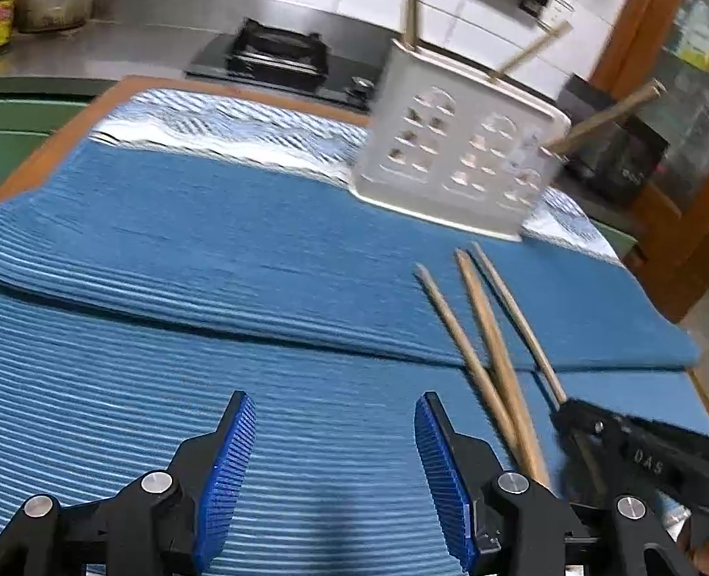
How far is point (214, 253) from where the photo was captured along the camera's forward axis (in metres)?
0.261

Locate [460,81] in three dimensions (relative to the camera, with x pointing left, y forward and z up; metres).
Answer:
(-0.086, 0.296, 0.165)

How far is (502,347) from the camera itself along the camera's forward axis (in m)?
0.279

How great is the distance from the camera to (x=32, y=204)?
21.5cm

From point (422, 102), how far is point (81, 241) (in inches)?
10.66

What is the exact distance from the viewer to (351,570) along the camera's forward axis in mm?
155

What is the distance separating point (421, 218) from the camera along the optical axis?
1.264 ft

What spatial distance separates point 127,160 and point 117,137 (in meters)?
0.048

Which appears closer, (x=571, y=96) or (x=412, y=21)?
(x=412, y=21)

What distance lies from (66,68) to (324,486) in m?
0.737

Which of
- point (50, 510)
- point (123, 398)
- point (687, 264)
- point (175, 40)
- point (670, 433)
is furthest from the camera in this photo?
point (687, 264)

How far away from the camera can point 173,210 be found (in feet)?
0.920

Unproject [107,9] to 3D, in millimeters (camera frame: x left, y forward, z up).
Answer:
(635, 765, 741)

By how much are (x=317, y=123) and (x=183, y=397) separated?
392mm

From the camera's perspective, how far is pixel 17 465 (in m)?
0.129

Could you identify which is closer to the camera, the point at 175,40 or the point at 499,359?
the point at 499,359

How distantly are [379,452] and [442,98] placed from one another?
0.266 m

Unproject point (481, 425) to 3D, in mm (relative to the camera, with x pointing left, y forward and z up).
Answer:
(-79, 239, -84)

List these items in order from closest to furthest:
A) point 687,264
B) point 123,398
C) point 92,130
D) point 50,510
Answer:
point 50,510 < point 123,398 < point 92,130 < point 687,264

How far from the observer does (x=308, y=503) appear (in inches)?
6.83

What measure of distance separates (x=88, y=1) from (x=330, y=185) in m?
0.910

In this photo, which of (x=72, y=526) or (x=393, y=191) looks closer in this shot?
(x=72, y=526)

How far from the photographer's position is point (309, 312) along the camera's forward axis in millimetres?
246
